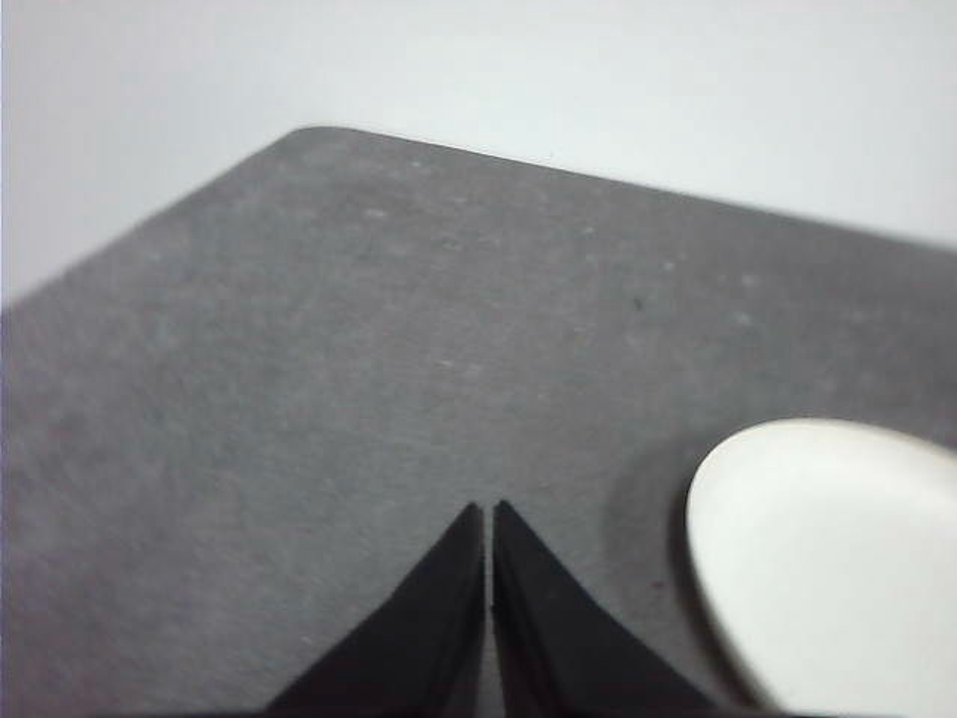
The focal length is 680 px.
Q1. How deep is the white plate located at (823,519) relative to the fingertips, in the gripper's pointing direction (mm)? Answer in JSON.
A1. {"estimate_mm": 164}

Q2. So is the white plate left of the fingers, or right of them? Answer in JSON.
A2. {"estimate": "right"}

